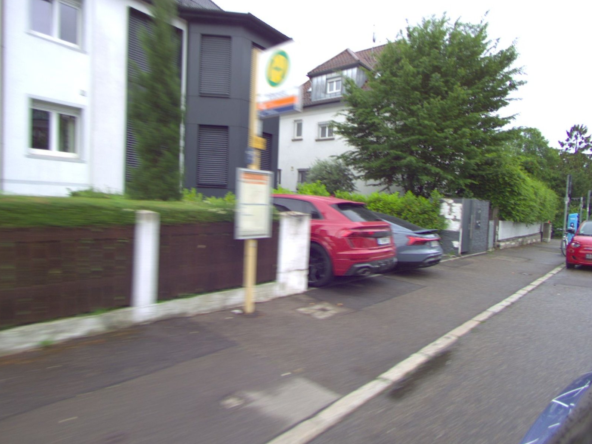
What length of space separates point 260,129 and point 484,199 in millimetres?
14954

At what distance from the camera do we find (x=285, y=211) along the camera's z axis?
6045mm

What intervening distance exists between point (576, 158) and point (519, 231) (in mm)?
60251

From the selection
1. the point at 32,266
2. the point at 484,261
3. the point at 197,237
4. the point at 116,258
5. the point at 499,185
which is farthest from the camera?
the point at 499,185

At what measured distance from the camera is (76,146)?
34.6ft

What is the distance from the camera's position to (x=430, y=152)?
49.1 feet

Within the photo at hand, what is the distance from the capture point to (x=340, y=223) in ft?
21.5

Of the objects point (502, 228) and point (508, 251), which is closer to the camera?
point (508, 251)

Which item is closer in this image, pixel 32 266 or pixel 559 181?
pixel 32 266

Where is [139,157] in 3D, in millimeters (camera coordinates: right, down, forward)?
(-2433, -966, 5575)

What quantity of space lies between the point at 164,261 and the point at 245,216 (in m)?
1.18

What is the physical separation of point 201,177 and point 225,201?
27.4 ft

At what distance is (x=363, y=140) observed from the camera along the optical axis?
1634cm

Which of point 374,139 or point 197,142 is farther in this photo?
point 374,139

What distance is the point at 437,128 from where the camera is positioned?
16144 millimetres

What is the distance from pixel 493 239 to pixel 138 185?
46.1 feet

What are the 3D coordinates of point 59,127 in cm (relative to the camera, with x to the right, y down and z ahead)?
(-736, -282, 1095)

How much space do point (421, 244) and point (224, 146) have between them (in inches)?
312

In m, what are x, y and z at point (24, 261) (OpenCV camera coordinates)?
(-2.59, 0.36, 3.34)

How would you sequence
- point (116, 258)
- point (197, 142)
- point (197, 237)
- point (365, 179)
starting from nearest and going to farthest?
point (116, 258) < point (197, 237) < point (197, 142) < point (365, 179)

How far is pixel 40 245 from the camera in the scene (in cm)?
342

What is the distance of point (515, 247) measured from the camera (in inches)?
677

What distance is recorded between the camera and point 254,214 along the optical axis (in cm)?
495
